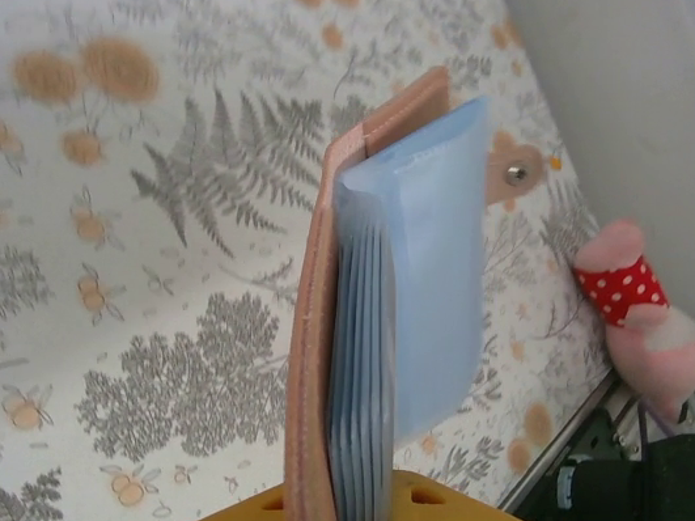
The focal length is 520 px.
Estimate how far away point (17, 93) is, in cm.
25.4
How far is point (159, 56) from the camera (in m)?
0.30
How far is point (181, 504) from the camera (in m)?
0.26
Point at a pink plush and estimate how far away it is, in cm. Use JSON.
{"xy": [660, 348], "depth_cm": 48.9}
